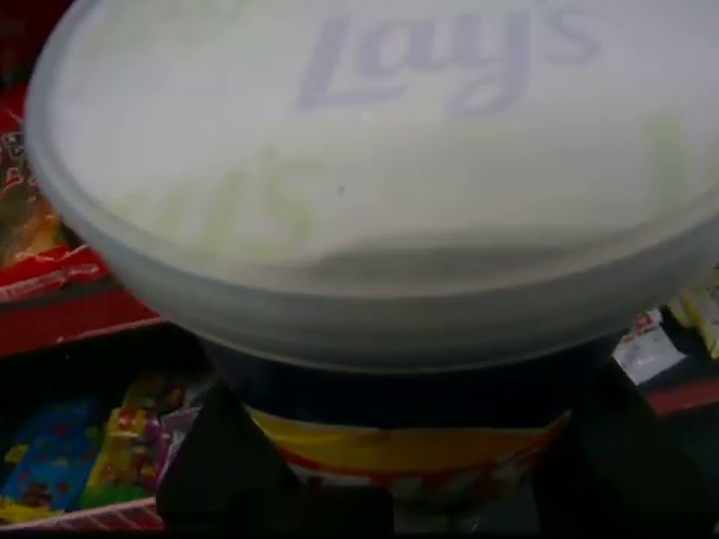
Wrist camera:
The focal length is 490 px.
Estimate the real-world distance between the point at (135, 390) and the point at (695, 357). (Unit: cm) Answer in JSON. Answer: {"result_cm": 98.6}
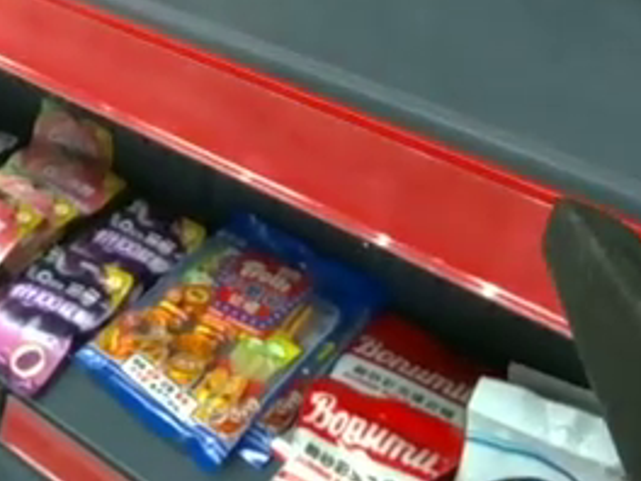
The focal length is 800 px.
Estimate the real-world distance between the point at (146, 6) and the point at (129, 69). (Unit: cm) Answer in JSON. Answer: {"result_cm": 2.8}
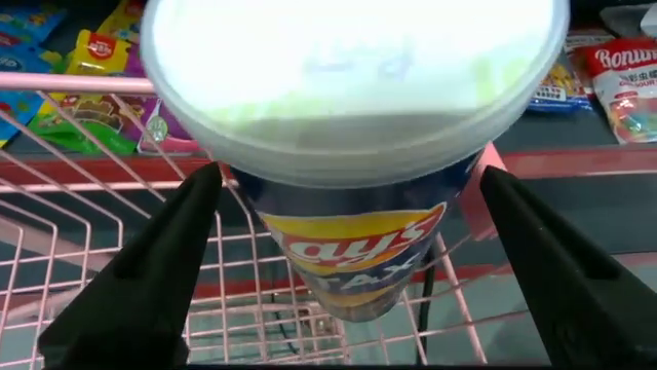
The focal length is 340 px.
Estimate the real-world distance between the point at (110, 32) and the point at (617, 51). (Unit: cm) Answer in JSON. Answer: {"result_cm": 71.4}
